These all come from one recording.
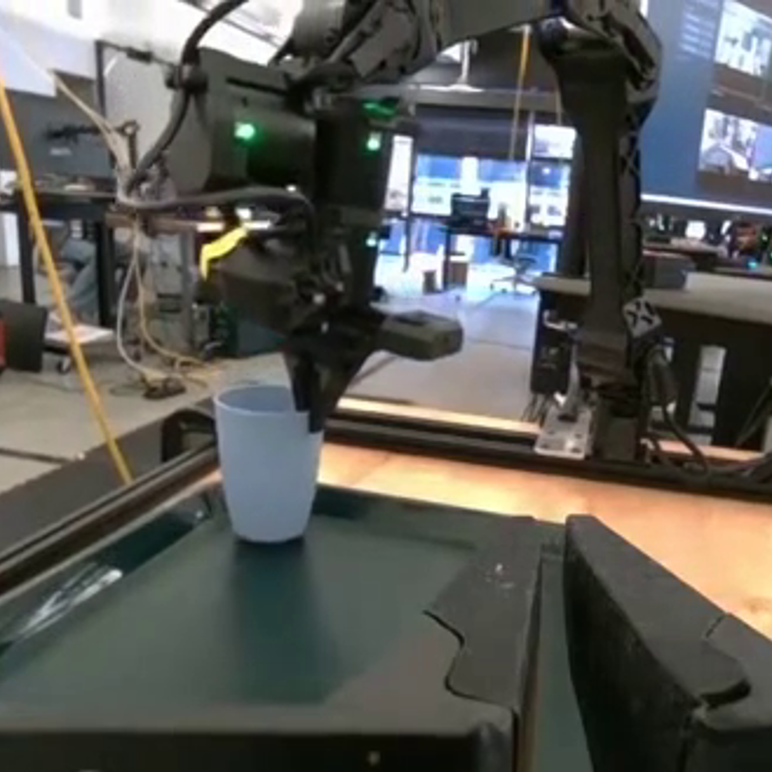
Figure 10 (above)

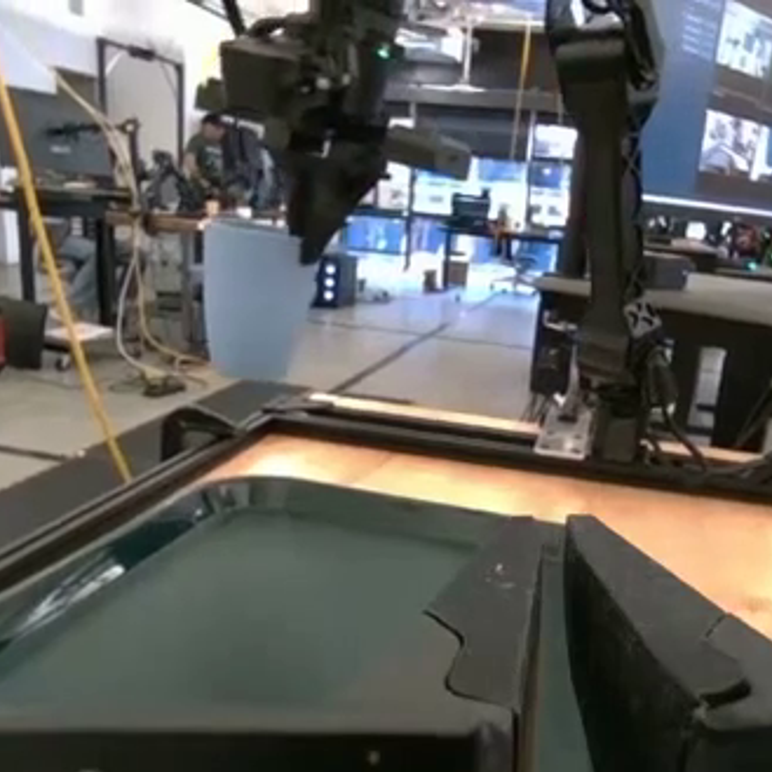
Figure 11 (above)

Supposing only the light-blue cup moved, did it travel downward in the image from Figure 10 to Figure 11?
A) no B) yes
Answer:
A
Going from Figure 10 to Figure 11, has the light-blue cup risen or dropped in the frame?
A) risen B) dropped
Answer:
A
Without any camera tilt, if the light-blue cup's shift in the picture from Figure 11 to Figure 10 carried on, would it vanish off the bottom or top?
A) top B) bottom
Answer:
B
